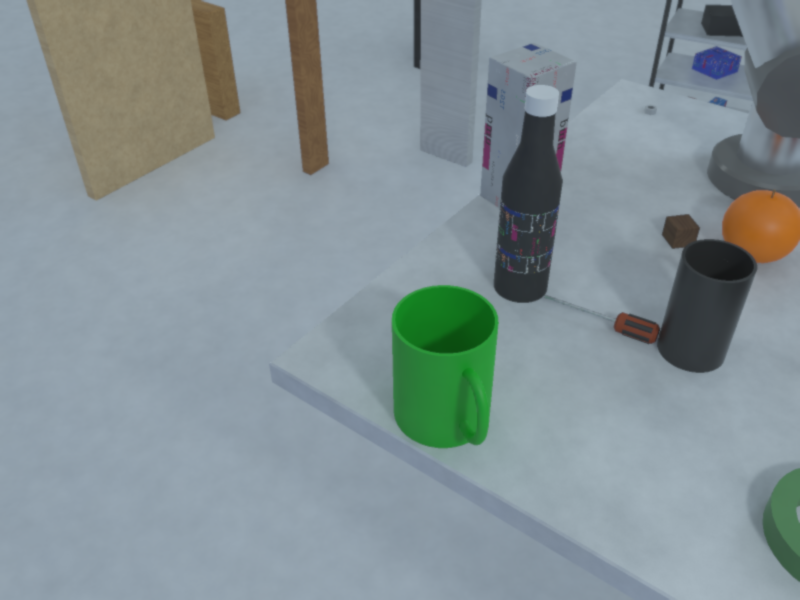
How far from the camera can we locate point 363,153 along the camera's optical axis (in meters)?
2.940

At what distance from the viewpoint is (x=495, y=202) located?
995mm

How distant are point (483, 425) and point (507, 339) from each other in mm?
189

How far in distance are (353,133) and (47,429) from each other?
5.362 ft

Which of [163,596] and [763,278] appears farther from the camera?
[163,596]

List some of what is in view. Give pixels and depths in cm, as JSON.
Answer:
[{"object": "screwdriver", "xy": [623, 323], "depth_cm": 79.9}, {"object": "bottle", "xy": [529, 204], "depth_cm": 77.2}]

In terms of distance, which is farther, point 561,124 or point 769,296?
point 561,124

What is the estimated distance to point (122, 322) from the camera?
222.9 cm

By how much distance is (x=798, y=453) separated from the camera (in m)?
0.694

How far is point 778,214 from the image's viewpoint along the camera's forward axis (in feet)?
2.794

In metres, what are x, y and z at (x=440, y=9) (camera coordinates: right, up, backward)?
(0.132, 0.945, -2.561)

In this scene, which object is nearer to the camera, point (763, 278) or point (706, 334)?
point (706, 334)

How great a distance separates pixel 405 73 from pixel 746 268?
9.575 feet

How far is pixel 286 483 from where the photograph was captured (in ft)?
5.908

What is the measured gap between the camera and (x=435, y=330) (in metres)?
0.728

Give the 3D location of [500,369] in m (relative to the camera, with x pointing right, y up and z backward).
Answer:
(0.099, -0.069, -0.777)

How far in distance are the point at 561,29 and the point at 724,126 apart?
114.33 inches

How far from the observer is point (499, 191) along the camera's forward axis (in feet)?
3.211
